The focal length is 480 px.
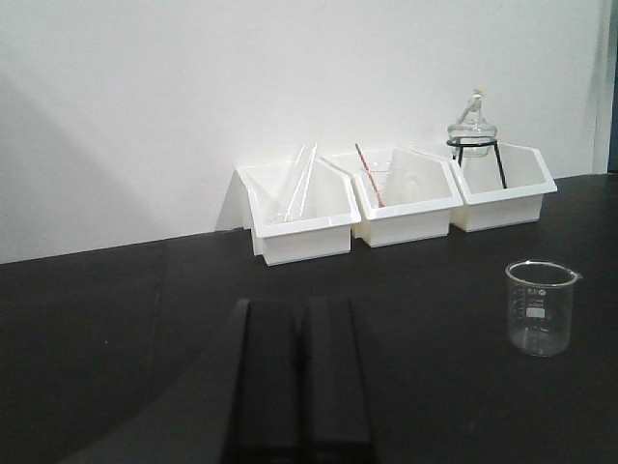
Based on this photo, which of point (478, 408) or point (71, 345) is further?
point (71, 345)

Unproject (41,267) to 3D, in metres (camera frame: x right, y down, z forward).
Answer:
(-0.412, 0.090, 0.770)

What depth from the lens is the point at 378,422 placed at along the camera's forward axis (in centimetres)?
7.5

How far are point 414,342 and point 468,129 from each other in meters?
0.440

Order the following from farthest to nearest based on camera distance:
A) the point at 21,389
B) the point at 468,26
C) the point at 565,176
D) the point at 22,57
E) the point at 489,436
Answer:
the point at 565,176 > the point at 468,26 > the point at 22,57 > the point at 21,389 > the point at 489,436

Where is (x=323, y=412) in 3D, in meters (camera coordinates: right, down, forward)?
(0.004, 0.033, 0.078)

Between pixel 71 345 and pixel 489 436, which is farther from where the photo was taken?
pixel 71 345

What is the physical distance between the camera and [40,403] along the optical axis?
43.3 cm

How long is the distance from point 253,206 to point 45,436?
36.9 centimetres

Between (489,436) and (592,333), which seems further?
(592,333)

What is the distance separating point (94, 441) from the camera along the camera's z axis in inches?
15.00

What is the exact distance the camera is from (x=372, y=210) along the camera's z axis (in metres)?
0.692

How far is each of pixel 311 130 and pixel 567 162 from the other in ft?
1.850

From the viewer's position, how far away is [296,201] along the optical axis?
0.844m

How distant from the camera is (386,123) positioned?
90.1 centimetres

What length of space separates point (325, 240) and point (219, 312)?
7.90 inches

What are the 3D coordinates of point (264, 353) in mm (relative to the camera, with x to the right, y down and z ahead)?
(-7, 28, 95)

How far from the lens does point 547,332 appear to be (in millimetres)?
426

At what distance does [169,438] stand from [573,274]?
17.94 inches

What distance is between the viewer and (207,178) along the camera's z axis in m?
0.850

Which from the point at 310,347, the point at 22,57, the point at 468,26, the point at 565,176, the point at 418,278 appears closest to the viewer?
the point at 310,347

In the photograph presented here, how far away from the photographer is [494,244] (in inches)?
27.52

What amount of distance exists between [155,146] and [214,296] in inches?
12.87
